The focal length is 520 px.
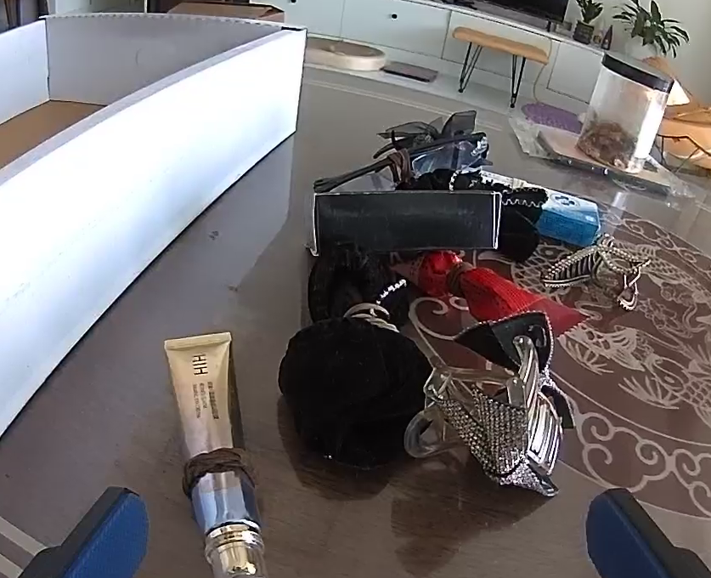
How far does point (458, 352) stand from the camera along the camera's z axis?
0.271 metres

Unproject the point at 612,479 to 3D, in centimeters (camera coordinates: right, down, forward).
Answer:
(12.2, 8.8, 21.6)

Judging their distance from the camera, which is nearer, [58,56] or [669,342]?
[669,342]

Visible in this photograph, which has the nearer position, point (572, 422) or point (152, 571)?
point (152, 571)

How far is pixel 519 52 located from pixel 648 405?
8.432 feet

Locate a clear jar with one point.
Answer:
(629, 110)

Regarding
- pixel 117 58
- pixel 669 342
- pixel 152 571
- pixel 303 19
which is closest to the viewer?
pixel 152 571

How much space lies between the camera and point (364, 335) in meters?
0.219

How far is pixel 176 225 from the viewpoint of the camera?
0.312 metres

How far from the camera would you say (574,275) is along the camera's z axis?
1.107 ft

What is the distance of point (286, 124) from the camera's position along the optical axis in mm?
454

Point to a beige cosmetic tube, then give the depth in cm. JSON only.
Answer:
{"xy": [211, 443], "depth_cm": 18.8}

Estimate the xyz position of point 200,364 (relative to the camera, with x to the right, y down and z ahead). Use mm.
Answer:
(-67, 32, 220)

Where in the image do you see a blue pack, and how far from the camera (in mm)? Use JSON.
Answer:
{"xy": [565, 218], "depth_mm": 365}

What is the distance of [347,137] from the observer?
1.593 feet

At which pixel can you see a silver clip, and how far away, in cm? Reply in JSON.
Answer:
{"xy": [599, 268], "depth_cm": 33.9}

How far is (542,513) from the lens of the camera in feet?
0.653

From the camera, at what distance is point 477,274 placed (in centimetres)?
26.5

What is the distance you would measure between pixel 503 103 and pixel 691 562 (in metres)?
2.803

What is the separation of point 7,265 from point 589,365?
11.59 inches

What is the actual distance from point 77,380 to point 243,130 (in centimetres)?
21.9

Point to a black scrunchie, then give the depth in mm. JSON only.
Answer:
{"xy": [348, 387], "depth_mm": 206}

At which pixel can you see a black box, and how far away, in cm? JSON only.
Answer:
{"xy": [408, 221], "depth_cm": 27.9}
